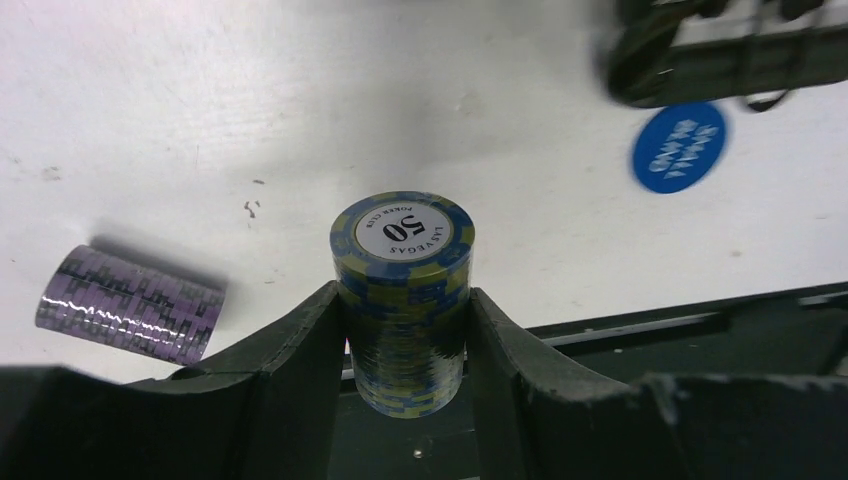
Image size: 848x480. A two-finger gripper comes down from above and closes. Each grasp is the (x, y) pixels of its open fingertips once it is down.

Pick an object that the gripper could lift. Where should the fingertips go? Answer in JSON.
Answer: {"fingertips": [[48, 272], [242, 304]]}

